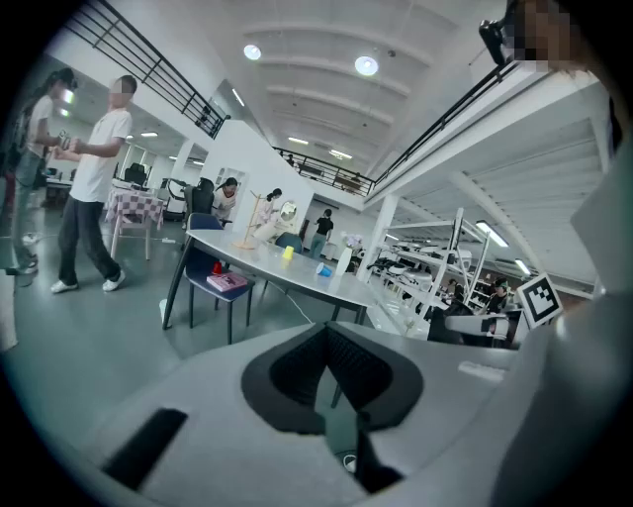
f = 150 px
What distance is there between point 325,119 and point 264,144? In m, please. Round it. Format: JSON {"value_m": 3.7}
Report the point-to-point distance between point 386,209 and point 189,257. In m, please. Round it. Format: JSON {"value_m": 3.4}
Estimate the camera's range to point 264,144. In m, please. Round it. Format: JSON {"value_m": 3.8}
